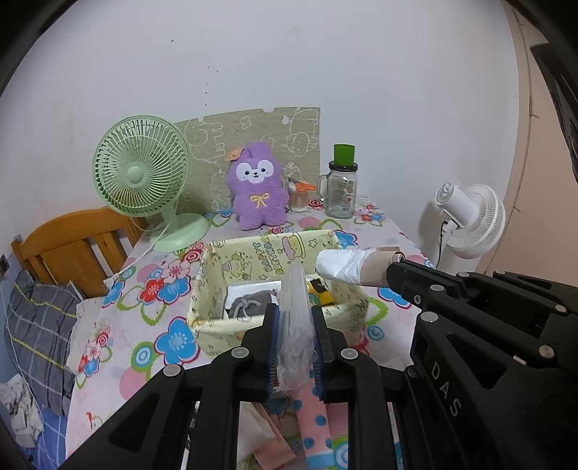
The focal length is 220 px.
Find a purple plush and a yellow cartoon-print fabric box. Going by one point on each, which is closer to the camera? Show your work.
Purple plush: at (253, 178), depth: about 50.2 cm
Yellow cartoon-print fabric box: at (247, 260), depth: about 34.1 cm
Depths: 34.1 < 50.2
Answer: yellow cartoon-print fabric box
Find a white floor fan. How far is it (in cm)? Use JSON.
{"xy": [472, 230], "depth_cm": 56.0}
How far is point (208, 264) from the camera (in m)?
0.30
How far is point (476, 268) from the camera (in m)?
1.04
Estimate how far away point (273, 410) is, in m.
0.21
